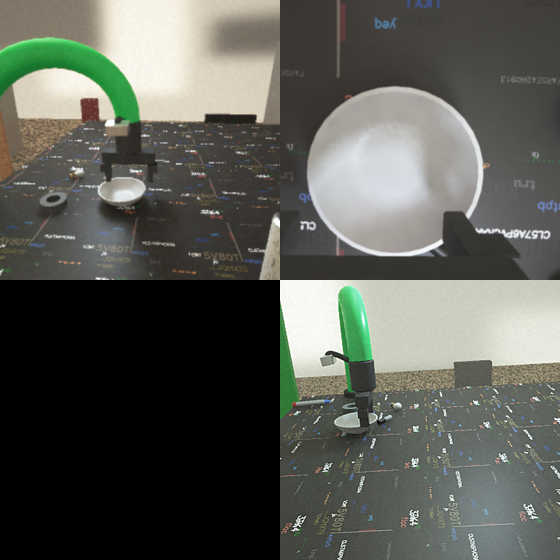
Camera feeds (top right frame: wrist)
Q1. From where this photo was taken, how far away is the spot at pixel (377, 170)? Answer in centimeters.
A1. approx. 18.3 centimeters

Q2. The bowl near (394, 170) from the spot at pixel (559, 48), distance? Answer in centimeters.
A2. approx. 15.2 centimeters

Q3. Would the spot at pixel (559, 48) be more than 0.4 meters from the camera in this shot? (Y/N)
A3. N

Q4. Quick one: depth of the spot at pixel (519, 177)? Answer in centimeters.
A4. approx. 20.3 centimeters

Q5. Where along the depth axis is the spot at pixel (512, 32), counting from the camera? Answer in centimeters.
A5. approx. 18.6 centimeters

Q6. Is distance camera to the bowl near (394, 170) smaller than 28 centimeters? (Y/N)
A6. Y

